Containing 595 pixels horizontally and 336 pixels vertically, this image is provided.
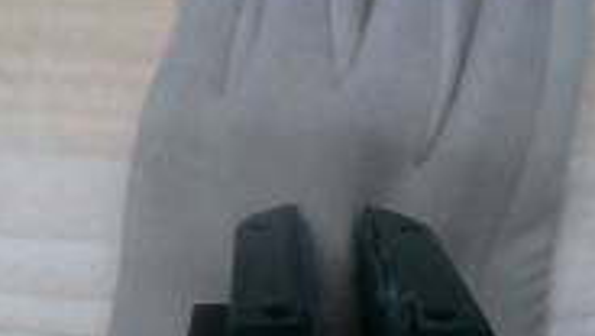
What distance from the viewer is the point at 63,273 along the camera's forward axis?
5.10 inches

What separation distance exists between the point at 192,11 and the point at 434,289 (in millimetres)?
95

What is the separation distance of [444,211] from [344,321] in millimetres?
22

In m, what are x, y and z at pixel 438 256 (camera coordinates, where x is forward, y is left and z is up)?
(0.087, -0.017, -0.011)

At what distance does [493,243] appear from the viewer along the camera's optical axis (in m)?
0.104

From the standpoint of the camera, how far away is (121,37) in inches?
6.27

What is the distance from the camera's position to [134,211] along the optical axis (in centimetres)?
12.1

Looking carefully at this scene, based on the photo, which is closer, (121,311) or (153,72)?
(121,311)

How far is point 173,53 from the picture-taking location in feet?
0.477

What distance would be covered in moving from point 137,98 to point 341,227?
0.069 meters

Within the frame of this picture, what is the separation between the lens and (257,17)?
5.42 inches

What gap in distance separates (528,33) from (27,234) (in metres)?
0.098

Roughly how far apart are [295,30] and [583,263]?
0.213ft

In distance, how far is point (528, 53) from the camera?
11.8 centimetres

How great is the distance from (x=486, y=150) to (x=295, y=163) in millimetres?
28

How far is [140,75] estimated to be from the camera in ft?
0.503

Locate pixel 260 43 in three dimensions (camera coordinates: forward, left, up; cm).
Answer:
(12.8, 0.7, 2.2)

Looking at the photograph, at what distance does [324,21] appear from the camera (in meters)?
0.128

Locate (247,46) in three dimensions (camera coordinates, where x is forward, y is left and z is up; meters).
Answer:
(0.131, 0.009, 0.022)
